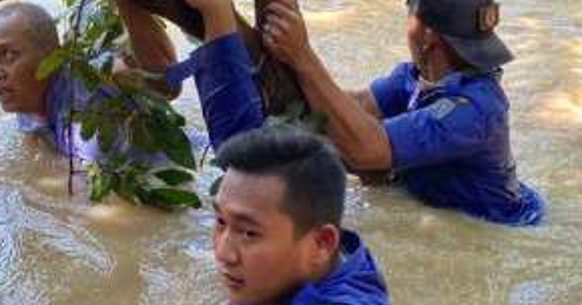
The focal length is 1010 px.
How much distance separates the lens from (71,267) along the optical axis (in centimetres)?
348

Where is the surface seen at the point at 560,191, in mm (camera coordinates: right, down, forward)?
(1172, 169, 4415)

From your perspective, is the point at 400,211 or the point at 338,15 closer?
the point at 400,211

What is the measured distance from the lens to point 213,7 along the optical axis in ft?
9.04

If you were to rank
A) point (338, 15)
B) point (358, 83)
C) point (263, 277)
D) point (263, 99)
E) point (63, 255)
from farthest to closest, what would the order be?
1. point (338, 15)
2. point (358, 83)
3. point (63, 255)
4. point (263, 99)
5. point (263, 277)

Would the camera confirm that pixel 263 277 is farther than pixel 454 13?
No

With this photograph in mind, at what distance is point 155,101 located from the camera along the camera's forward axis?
3.14m

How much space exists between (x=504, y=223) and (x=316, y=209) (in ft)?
6.85

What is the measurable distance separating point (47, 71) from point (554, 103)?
3.47 m

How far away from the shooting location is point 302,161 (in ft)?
6.34

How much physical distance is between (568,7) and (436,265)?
5.02 meters

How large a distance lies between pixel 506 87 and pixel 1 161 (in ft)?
9.72

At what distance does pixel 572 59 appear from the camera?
649 cm

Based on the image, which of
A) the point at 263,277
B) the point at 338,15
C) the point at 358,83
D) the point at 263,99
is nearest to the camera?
the point at 263,277

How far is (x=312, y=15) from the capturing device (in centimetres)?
737

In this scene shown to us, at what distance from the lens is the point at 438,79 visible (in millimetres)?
3635

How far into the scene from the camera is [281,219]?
191 cm

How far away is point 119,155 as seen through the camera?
353 centimetres

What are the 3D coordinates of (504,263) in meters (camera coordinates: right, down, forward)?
(0.76, 0.39, 3.62)

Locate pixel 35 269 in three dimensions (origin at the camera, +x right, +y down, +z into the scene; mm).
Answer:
(-868, 397, 3453)

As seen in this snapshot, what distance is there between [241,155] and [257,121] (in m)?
0.92

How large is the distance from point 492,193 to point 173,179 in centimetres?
121

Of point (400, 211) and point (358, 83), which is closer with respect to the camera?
point (400, 211)
